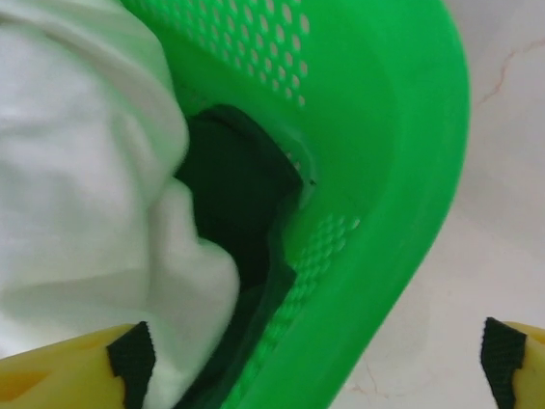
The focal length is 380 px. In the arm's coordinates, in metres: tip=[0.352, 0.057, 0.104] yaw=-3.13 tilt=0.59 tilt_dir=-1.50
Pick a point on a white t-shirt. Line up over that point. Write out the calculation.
White t-shirt: pixel (77, 163)
Where the gripper would land: (322, 300)
Error right in the image ≈ -0.075 m
Error up in the image ≈ 0.051 m
Image right, in the arm's axes = (cos(yaw), sin(yaw)) = (cos(-3.13), sin(-3.13)) = (-1.000, -0.012)
Image up, in the arm's axes = (-sin(yaw), cos(yaw)) = (0.012, -1.000)
Move = error right × image right + error up × image up = -0.075 × (-1.000, -0.012) + 0.051 × (0.012, -1.000) = (0.076, -0.050) m
Goal = tip + move = (0.352, 0.057) + (0.076, -0.050) = (0.428, 0.007) m
Length of the move = √(0.076² + (-0.050)²) = 0.091 m
Lined up before moving (within 0.02 m)? 0.091 ≥ 0.02, so no
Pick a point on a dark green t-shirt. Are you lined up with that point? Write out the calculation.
Dark green t-shirt: pixel (231, 187)
Where the gripper would land: (322, 300)
Error right in the image ≈ -0.041 m
Error up in the image ≈ 0.052 m
Image right, in the arm's axes = (cos(yaw), sin(yaw)) = (cos(-3.13), sin(-3.13)) = (-1.000, -0.012)
Image up, in the arm's axes = (-sin(yaw), cos(yaw)) = (0.012, -1.000)
Move = error right × image right + error up × image up = -0.041 × (-1.000, -0.012) + 0.052 × (0.012, -1.000) = (0.042, -0.052) m
Goal = tip + move = (0.352, 0.057) + (0.042, -0.052) = (0.394, 0.005) m
Length of the move = √(0.042² + (-0.052)²) = 0.067 m
Lined up (within 0.02 m)? 0.067 ≥ 0.02, so no
